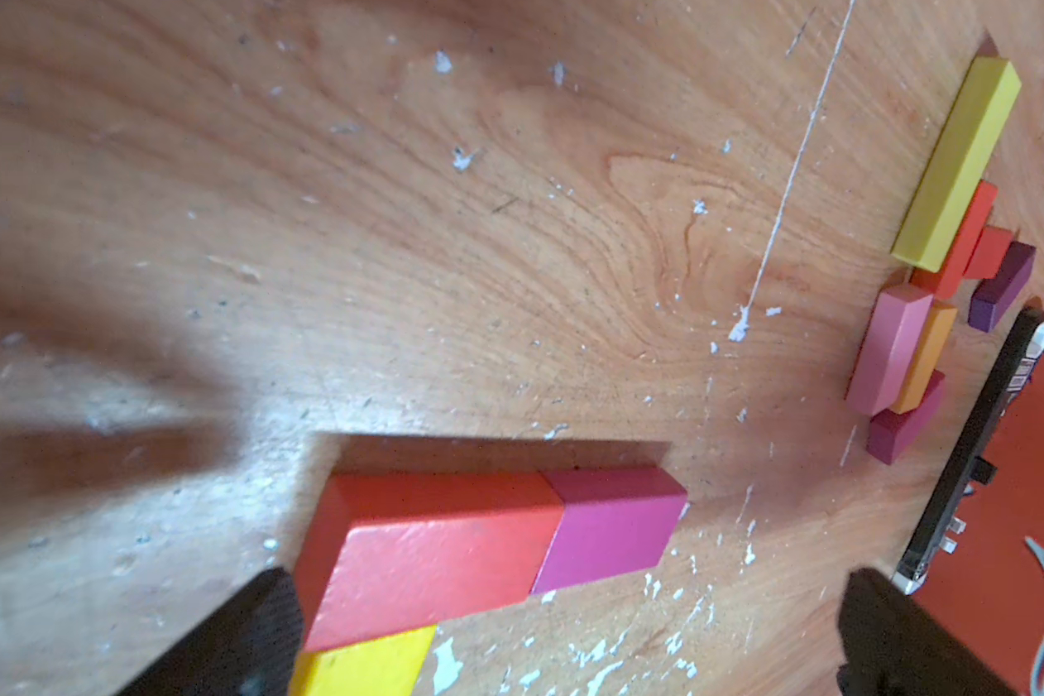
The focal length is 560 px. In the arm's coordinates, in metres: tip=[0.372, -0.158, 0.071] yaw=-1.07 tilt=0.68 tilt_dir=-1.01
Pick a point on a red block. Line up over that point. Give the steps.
Red block: at (422, 547)
Going straight down, the gripper lands at: (430, 433)
Gap right in the picture ≈ -0.011 m
Gap up in the picture ≈ -0.016 m
Picture right, in the arm's axes = (cos(yaw), sin(yaw)) = (cos(-1.07), sin(-1.07)) = (0.480, -0.877)
Picture up, in the arm's axes = (-sin(yaw), cos(yaw)) = (0.877, 0.480)
Move = gap right * picture right + gap up * picture up = -0.011 * (0.480, -0.877) + (-0.016) * (0.877, 0.480) = (-0.019, 0.002) m
New position = tip + move = (0.372, -0.158) + (-0.019, 0.002) = (0.353, -0.156) m
Length of the move = sqrt((-0.019)^2 + 0.002^2) = 0.019 m
Lined up to begin with (within 0.02 m)? 0.019 < 0.02, so yes
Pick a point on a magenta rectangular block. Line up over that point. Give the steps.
Magenta rectangular block: at (620, 506)
Going straight down, the gripper lands at: (430, 433)
Gap right in the picture ≈ 0.049 m
Gap up in the picture ≈ -0.040 m
Picture right, in the arm's axes = (cos(yaw), sin(yaw)) = (cos(-1.07), sin(-1.07)) = (0.480, -0.877)
Picture up, in the arm's axes = (-sin(yaw), cos(yaw)) = (0.877, 0.480)
Move = gap right * picture right + gap up * picture up = 0.049 * (0.480, -0.877) + (-0.040) * (0.877, 0.480) = (-0.012, -0.062) m
New position = tip + move = (0.372, -0.158) + (-0.012, -0.062) = (0.360, -0.220) m
Length of the move = sqrt((-0.012)^2 + (-0.062)^2) = 0.063 m
Lined up to begin with (within 0.02 m)? 0.063 >= 0.02, so no
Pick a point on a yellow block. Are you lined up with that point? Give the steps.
Yellow block: at (990, 88)
Going straight down, the gripper lands at: (430, 433)
Gap right in the picture ≈ 0.262 m
Gap up in the picture ≈ 0.055 m
Picture right, in the arm's axes = (cos(yaw), sin(yaw)) = (cos(-1.07), sin(-1.07)) = (0.480, -0.877)
Picture up, in the arm's axes = (-sin(yaw), cos(yaw)) = (0.877, 0.480)
Move = gap right * picture right + gap up * picture up = 0.262 * (0.480, -0.877) + 0.055 * (0.877, 0.480) = (0.174, -0.203) m
New position = tip + move = (0.372, -0.158) + (0.174, -0.203) = (0.546, -0.361) m
Length of the move = sqrt(0.174^2 + (-0.203)^2) = 0.267 m
Lined up (within 0.02 m)? 0.267 >= 0.02, so no
